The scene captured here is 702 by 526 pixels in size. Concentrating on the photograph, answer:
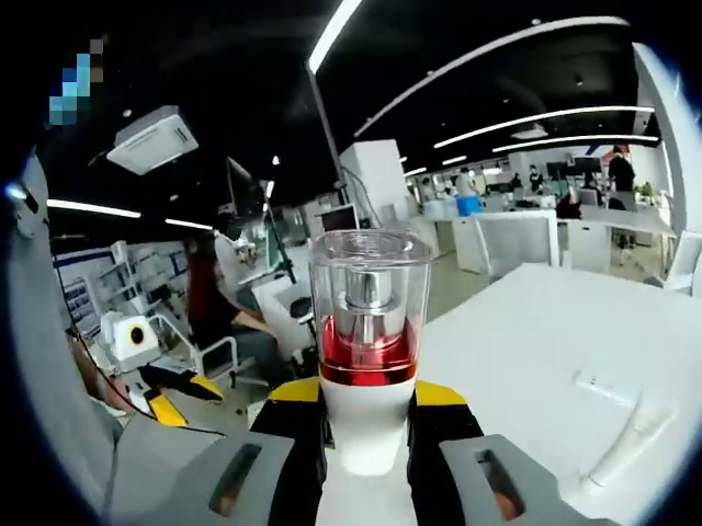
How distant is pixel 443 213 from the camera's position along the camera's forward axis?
3.02 meters

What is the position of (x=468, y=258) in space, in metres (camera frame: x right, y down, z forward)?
(1.297, -0.213, 2.713)

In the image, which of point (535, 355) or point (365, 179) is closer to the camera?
point (535, 355)

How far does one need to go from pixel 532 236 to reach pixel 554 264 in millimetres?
182

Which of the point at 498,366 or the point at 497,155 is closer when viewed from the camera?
the point at 498,366

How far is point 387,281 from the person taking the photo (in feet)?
0.24

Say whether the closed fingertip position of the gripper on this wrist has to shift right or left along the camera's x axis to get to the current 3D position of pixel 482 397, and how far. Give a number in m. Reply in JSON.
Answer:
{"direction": "right", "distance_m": 0.201}

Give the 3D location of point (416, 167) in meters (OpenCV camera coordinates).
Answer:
(1.282, -2.729, 5.325)

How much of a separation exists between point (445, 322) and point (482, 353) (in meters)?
0.18

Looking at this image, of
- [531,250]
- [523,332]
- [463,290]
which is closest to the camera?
[523,332]

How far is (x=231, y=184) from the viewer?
1.03 metres

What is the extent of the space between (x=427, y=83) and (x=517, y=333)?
11.028ft

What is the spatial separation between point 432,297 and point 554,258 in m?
1.70

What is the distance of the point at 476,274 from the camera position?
270.5cm

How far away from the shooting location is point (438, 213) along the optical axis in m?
3.12

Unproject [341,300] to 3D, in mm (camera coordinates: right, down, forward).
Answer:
(-8, 9, 77)

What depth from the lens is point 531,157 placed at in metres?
3.68

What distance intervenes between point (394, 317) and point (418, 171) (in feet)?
19.67

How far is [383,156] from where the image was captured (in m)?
4.33

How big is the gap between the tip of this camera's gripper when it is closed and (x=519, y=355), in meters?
0.44

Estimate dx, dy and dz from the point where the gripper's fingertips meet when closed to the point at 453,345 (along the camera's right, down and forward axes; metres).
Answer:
(0.202, 0.116, 0.390)

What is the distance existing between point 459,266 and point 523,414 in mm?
3067

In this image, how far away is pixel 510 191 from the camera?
430.9cm

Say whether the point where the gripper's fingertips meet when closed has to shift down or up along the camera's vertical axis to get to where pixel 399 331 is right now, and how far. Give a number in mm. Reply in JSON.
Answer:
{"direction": "up", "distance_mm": 36}

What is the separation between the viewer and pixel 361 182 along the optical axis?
14.302ft

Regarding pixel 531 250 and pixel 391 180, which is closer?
pixel 531 250

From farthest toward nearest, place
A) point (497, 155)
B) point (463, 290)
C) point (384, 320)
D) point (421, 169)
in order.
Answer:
point (421, 169) > point (497, 155) > point (463, 290) > point (384, 320)
